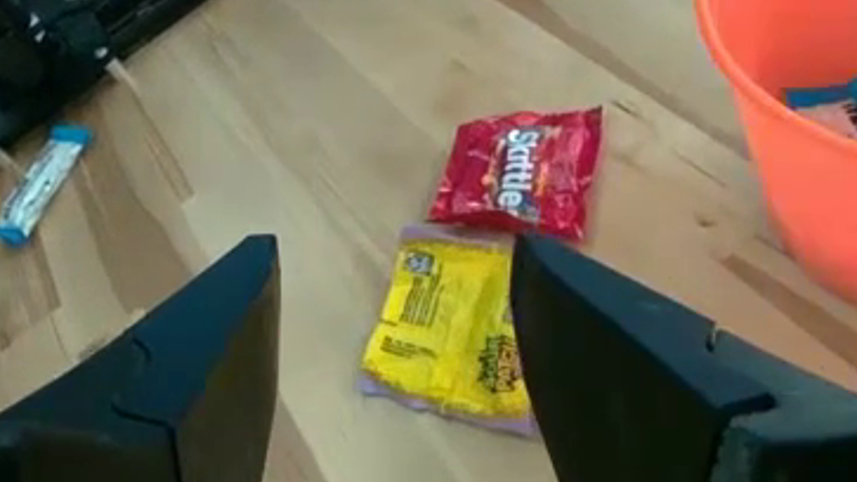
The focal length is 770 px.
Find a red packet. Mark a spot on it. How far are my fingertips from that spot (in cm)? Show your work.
Where the fingertips would meet: pixel (407, 265), depth ≈ 10.9 cm
Red packet: pixel (515, 185), depth ≈ 35.1 cm
Forward = object depth − fingertip depth = 35.1 − 10.9 = 24.2 cm
Right of the fingertips ≈ 7.3 cm
Down from the fingertips ≈ 0.5 cm
Distance = √(forward² + right² + down²) = √(24.2² + 7.3² + 0.5²) = 25.3 cm
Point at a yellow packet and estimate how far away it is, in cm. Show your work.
Pixel: (442, 348)
Edge pixels: (445, 412), (471, 234)
Span in the image = √((471 − 445)² + (412 − 234)²) = 180 px
Actual span ≈ 7.7 cm
Depth = focal length × actual span / span in the image = 770 × 7.7 / 180 = 32.9 cm
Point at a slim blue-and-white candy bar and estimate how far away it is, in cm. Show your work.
Pixel: (27, 202)
Edge pixels: (2, 242), (76, 126)
Span in the image = √((76 − 2)² + (242 − 126)²) = 138 px
Actual span ≈ 9.2 cm
Depth = focal length × actual span / span in the image = 770 × 9.2 / 138 = 51.3 cm
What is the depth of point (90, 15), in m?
0.591
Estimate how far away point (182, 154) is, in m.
0.484
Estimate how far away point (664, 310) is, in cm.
8.0
